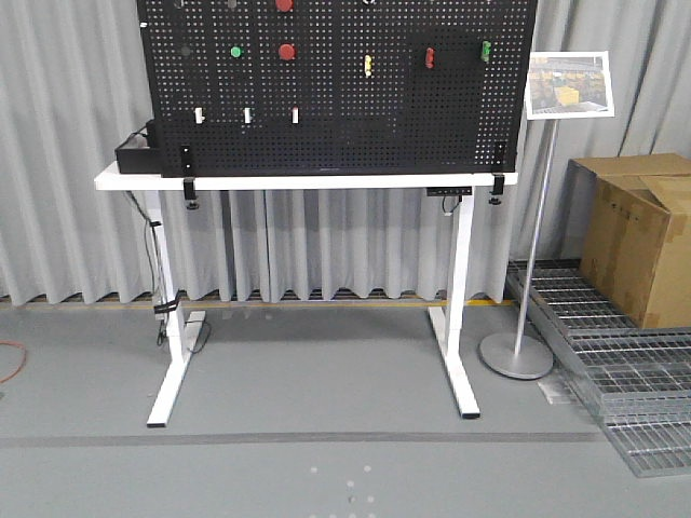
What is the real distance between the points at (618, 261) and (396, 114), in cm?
115.4
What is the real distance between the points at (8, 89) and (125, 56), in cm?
46.2
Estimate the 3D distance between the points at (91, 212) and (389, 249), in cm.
132.9
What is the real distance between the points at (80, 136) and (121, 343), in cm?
88.9
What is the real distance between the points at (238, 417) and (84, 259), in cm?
116.4
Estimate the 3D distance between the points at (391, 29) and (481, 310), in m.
1.48
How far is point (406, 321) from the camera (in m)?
2.38
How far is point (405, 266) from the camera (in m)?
2.44
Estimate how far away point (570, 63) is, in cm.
166.7
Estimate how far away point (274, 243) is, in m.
2.30
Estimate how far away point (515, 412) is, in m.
1.84
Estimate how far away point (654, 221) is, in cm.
176.7
